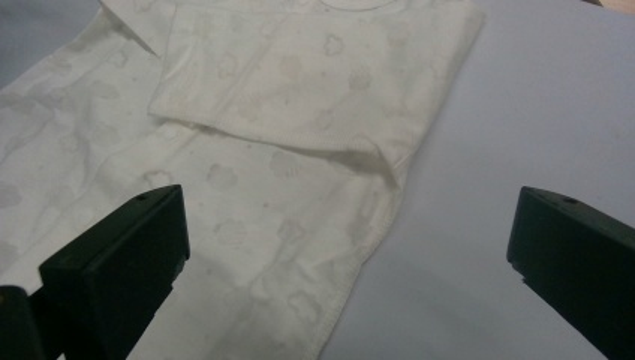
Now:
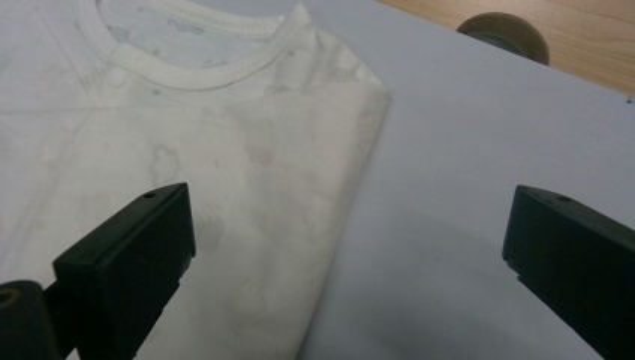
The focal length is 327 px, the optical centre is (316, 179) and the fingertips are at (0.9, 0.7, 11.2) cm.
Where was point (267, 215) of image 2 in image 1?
[403, 69]
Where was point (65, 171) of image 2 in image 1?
[274, 41]
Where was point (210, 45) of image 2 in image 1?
out of view
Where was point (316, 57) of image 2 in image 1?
out of view
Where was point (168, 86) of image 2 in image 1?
[335, 7]
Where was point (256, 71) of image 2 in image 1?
[393, 1]
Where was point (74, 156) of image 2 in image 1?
[280, 34]
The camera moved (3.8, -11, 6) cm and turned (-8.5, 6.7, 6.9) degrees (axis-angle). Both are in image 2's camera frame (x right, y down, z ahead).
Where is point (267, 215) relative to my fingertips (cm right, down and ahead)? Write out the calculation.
In image 1: (403, 69)
Lens distortion: small
Corrected for the turn = (403, 69) rotated by (8.5, -6.7, -6.9) degrees = (350, 7)
Disparity in y = 7 - 215 = -208 px
Pixels from centre = 7 - 179 = -172 px
Depth = (focal length * move down - pixels from centre * move ahead) / disparity = (327 * (-11) - (-172) * 6) / (-208) = (-3597 - (-1032)) / (-208) = -2565 / (-208) = 12.3 cm
Right of the camera = (x - centre x) * depth / focal length = (267 - 316) * 12.3 / 327 = -1.8 cm
Down from the camera = (y - centre y) * depth / focal length = (215 - 179) * 12.3 / 327 = 1.4 cm
From the fingertips = (right, down, depth) - fingertips = (-1.8, 1.4, 12.3) - (0.9, 0.7, 11.2) = (-2.7, 0.7, 1.1) cm
Would the fingertips close on that exact spot? maybe
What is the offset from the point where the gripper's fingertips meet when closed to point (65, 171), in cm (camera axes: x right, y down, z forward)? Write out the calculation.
In image 1: (274, 41)
Lens distortion: small
Corrected for the turn = (274, 41) rotated by (8.5, -6.7, -6.9) degrees = (208, -16)
Disparity in y = -16 - 171 = -187 px
Pixels from centre = -16 - 179 = -195 px
Depth = (focal length * move down - pixels from centre * move ahead) / disparity = (327 * (-11) - (-195) * 6) / (-187) = (-3597 - (-1170)) / (-187) = -2427 / (-187) = 13.0 cm
Right of the camera = (x - centre x) * depth / focal length = (65 - 316) * 13.0 / 327 = -10.0 cm
Down from the camera = (y - centre y) * depth / focal length = (171 - 179) * 13.0 / 327 = -0.3 cm
From the fingertips = (right, down, depth) - fingertips = (-10.0, -0.3, 13.0) - (0.9, 0.7, 11.2) = (-10.9, -1.0, 1.8) cm
Would the fingertips close on that exact spot? no
